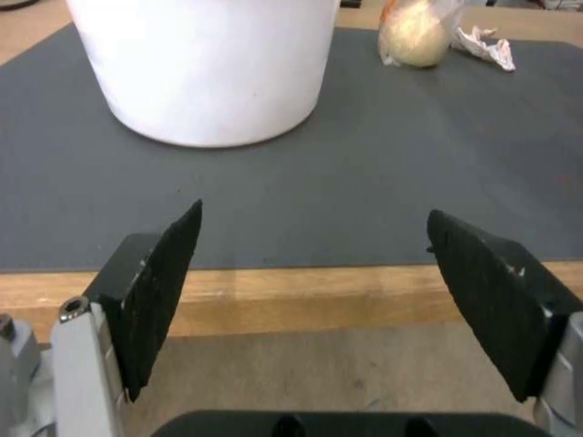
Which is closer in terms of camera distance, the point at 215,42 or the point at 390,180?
the point at 215,42

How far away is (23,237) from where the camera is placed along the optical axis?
0.152 metres

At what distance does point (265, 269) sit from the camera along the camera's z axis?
0.495 feet

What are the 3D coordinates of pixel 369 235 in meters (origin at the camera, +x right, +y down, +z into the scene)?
(0.046, 0.007, 0.170)

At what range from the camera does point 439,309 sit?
0.157 metres

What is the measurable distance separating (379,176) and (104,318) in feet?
0.585

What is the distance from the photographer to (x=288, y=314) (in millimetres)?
148

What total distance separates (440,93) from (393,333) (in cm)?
84.6

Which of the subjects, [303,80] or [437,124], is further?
[437,124]

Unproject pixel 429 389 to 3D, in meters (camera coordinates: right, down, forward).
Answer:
(0.433, 0.394, 0.916)

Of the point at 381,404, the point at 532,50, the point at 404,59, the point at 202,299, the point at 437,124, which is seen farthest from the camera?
the point at 381,404

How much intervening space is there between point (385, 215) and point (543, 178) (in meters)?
0.143

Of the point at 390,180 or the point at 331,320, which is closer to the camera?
the point at 331,320

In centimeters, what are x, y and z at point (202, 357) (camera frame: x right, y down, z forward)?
(-27.8, 32.7, 94.0)

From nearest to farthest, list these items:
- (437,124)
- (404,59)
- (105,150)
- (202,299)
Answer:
1. (202,299)
2. (105,150)
3. (437,124)
4. (404,59)

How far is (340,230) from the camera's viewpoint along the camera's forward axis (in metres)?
0.171

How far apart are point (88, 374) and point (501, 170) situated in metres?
0.267

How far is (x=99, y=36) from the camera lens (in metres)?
0.176

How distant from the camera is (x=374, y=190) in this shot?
0.648 feet

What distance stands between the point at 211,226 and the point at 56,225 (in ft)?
0.269

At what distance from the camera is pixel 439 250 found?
11.5 centimetres

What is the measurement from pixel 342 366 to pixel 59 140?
901 mm

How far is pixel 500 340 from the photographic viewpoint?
87 mm
